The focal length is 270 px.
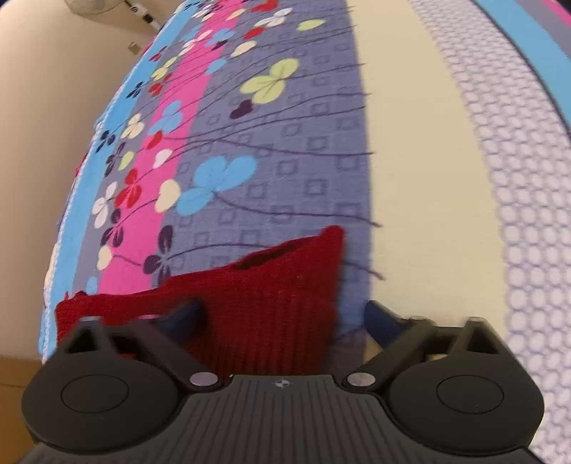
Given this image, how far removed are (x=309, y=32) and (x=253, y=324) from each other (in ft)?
1.164

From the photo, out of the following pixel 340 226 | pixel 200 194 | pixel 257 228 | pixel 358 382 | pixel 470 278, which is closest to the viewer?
pixel 358 382

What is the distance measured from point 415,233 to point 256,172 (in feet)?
0.466

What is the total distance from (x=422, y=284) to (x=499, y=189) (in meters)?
0.092

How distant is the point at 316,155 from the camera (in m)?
0.211

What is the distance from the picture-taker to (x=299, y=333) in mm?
130

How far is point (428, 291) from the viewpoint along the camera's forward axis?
0.146 m

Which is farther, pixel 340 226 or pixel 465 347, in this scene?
pixel 340 226

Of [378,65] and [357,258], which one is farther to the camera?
[378,65]

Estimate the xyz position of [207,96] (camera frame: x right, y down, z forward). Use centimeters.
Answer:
(-10.1, -19.0, 31.2)

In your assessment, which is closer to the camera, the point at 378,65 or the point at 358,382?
the point at 358,382

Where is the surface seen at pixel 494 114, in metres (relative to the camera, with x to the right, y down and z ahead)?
(0.178, -0.104, 0.154)

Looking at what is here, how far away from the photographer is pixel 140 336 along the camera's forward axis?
0.247ft

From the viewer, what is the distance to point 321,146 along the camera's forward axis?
212 mm

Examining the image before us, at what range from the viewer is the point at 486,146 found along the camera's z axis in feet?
0.499

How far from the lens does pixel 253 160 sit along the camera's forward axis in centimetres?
23.7

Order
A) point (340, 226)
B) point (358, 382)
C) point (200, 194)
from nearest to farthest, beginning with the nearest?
point (358, 382), point (340, 226), point (200, 194)

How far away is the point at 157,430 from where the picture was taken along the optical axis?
3.8 cm

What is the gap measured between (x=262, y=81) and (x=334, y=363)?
0.962 ft

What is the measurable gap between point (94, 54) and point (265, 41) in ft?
5.072

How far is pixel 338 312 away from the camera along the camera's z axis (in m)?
0.166

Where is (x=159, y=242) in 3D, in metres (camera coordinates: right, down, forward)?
(-0.128, 0.004, 0.258)

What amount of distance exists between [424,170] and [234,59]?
31.5 centimetres
